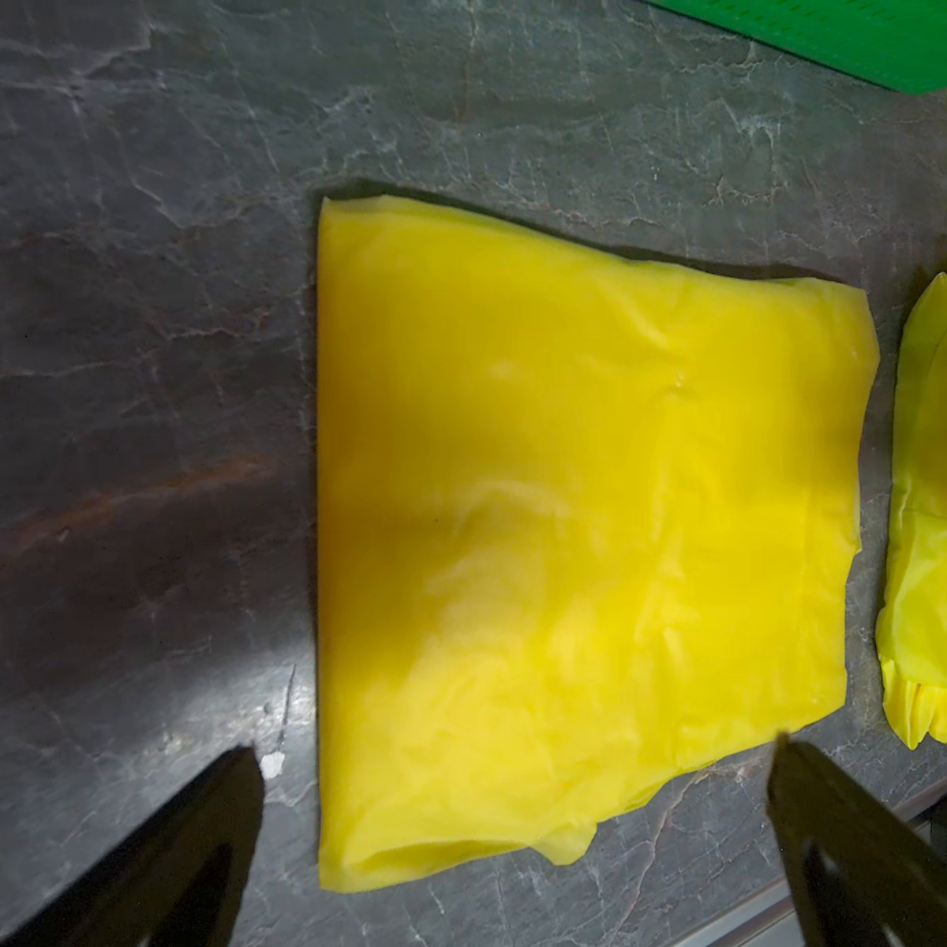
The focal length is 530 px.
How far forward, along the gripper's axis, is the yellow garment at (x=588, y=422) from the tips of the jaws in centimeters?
~9.8 centimeters
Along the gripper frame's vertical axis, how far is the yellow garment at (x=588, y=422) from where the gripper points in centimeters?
Up 2.3 centimeters
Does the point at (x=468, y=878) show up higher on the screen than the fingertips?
No
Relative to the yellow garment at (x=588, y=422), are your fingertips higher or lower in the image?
Lower
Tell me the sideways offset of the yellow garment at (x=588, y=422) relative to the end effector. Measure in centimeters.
Right 2.3 centimeters
